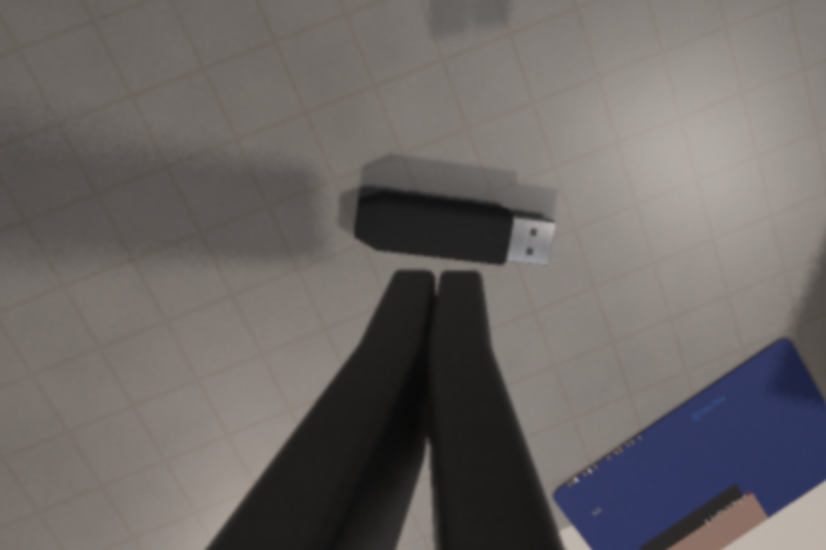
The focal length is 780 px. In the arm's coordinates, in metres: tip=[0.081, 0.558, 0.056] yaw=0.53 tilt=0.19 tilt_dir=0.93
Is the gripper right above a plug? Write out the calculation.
Plug: at (452, 229)
Going straight down, the gripper lands at: (416, 254)
Offset right in the image ≈ 0.009 m
Offset up in the image ≈ 0.006 m
Image right, in the arm's axes = (cos(yaw), sin(yaw)) = (cos(0.53), sin(0.53)) = (0.863, 0.506)
Image up, in the arm's axes = (-sin(yaw), cos(yaw)) = (-0.506, 0.863)
Move = offset right × image right + offset up × image up = 0.009 × (0.863, 0.506) + 0.006 × (-0.506, 0.863) = (0.005, 0.010) m
Goal = tip + move = (0.081, 0.558) + (0.005, 0.010) = (0.086, 0.568) m
Length of the move = √(0.005² + 0.010²) = 0.011 m
Lined up (within 0.02 m)? 0.011 < 0.02, so yes
